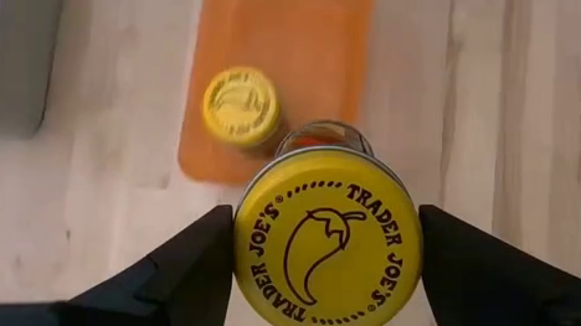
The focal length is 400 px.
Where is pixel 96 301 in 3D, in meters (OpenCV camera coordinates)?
(-0.029, 0.021, 0.059)

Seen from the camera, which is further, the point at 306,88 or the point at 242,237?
the point at 306,88

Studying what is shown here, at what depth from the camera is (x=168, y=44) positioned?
364 mm

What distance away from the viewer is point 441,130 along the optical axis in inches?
13.79

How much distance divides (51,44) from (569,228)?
483 millimetres

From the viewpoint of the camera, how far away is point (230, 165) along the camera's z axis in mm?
338

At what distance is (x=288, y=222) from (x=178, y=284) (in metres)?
0.04

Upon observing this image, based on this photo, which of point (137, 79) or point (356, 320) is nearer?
point (356, 320)

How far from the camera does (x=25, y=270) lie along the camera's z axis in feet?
1.16

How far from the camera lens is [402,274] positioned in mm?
97

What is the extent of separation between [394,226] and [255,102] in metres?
0.17

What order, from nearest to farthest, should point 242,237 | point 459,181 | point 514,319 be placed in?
point 514,319
point 242,237
point 459,181

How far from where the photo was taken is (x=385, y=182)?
0.308ft

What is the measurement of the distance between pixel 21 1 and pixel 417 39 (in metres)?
0.33

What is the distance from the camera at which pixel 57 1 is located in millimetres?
363

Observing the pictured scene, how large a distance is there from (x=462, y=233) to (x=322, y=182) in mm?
32

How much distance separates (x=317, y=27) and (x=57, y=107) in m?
0.25

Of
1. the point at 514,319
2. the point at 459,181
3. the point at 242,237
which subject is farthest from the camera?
the point at 459,181

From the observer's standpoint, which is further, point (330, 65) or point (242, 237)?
point (330, 65)

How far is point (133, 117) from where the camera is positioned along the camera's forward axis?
1.182ft

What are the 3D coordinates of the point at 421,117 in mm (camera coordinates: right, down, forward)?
(114, -40, 352)

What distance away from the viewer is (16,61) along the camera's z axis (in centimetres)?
31.6

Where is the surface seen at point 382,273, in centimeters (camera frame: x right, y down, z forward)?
(2.2, 2.7, 9.7)
